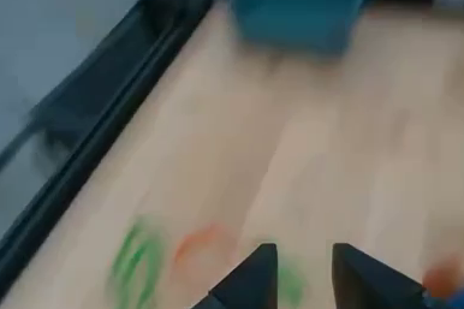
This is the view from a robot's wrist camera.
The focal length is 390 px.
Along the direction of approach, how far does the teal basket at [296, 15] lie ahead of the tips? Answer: Approx. 371 mm
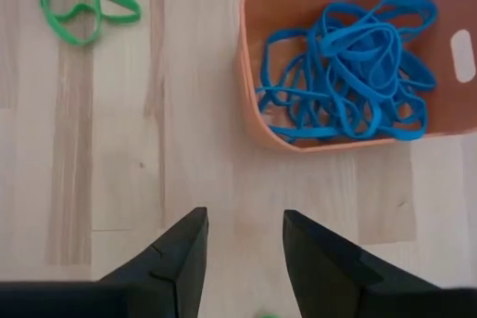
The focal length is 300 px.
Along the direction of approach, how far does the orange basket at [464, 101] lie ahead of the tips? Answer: Approx. 99 mm
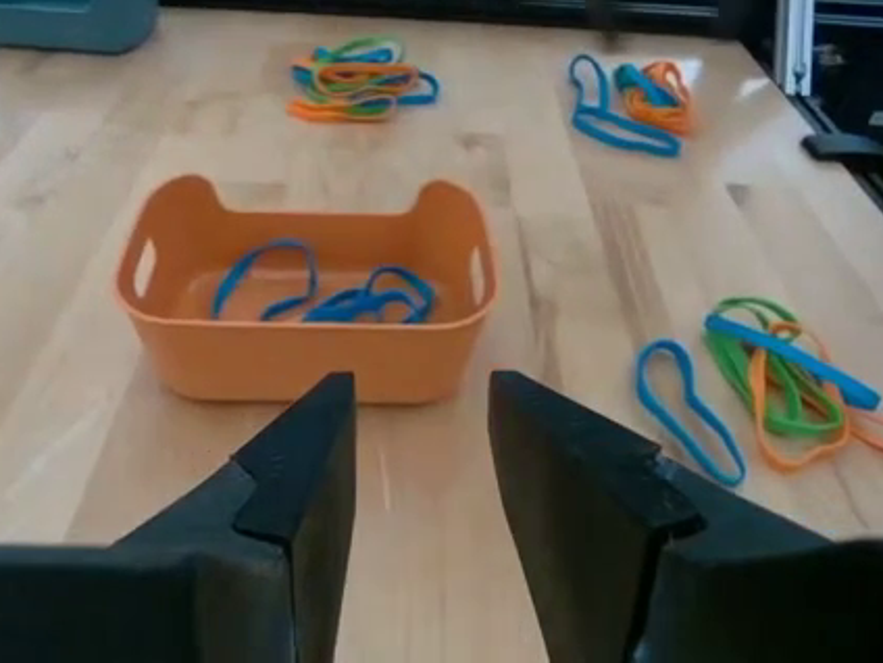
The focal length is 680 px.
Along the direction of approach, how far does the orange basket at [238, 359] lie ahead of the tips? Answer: Approx. 142 mm
